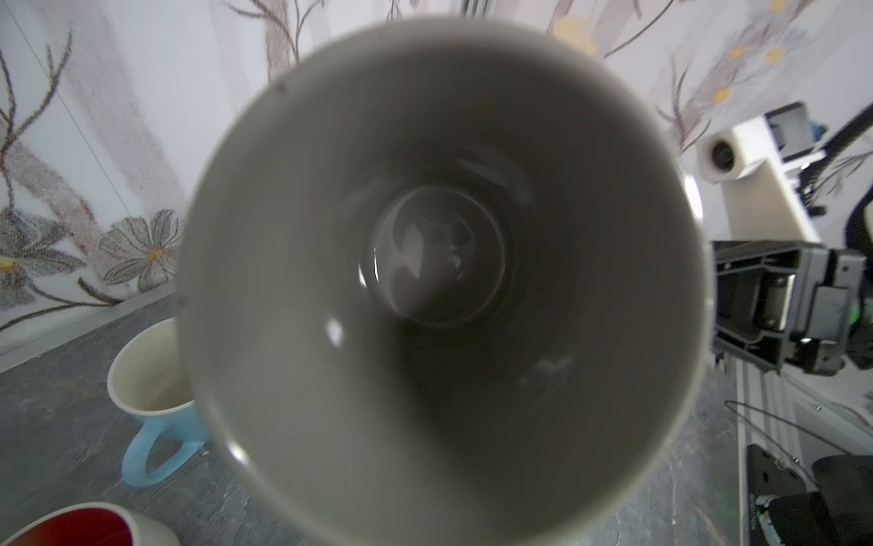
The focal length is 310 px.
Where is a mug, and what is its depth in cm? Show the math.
Position in the image: (147, 383)
Endpoints: (132, 339), (169, 474)
Size in the image = sqrt((169 - 132)**2 + (474 - 339)**2) = 140 px
True size ~ 10.7 cm
Depth = focal length * true size / size in the image = 310 * 10.7 / 140 = 23.7 cm
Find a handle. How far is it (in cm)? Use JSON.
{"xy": [134, 474], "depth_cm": 21.4}
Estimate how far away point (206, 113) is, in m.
0.37
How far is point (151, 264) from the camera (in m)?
0.40
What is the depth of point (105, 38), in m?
0.28
